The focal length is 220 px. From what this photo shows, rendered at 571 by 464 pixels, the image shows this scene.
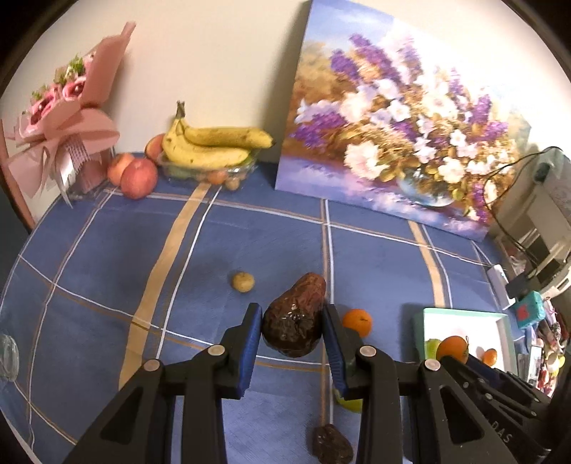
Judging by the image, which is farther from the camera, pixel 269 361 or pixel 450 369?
pixel 269 361

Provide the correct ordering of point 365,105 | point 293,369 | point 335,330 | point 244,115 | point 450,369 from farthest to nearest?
point 244,115, point 365,105, point 293,369, point 450,369, point 335,330

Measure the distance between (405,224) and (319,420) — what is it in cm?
38.9

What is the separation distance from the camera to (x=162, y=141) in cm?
31.5

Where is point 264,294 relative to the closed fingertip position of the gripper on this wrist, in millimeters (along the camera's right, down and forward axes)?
(-30, 18, 135)

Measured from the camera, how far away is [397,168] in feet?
1.154

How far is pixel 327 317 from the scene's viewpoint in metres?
0.104

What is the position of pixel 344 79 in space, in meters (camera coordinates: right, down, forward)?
(0.088, -0.272, 0.258)

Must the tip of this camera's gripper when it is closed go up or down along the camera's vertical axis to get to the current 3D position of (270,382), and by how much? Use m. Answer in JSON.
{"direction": "down", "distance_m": 0.105}

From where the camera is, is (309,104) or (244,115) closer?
(309,104)

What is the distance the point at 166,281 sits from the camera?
0.812 feet

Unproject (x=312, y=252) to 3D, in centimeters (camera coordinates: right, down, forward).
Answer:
(3.4, 0.2, 31.7)

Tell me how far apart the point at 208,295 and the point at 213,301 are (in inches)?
0.40

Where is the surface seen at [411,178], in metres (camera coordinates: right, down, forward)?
(0.239, -0.141, 0.360)

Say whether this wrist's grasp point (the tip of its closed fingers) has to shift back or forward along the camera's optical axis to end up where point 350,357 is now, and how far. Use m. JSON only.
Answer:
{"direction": "back", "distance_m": 0.061}

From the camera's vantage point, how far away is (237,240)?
0.306 meters

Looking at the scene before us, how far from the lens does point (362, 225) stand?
37.5 centimetres

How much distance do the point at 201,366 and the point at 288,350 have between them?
5.4 centimetres

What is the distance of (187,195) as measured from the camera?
1.139ft

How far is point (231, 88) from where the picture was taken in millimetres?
319

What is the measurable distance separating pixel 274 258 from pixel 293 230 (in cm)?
6.2

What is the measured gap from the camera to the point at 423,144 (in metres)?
0.314

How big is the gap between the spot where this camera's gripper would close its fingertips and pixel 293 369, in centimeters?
12.8

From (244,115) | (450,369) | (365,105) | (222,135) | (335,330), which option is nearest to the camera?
(335,330)

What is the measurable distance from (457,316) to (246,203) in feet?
1.342

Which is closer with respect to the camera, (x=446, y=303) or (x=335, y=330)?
(x=335, y=330)

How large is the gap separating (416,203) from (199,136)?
1.461 feet
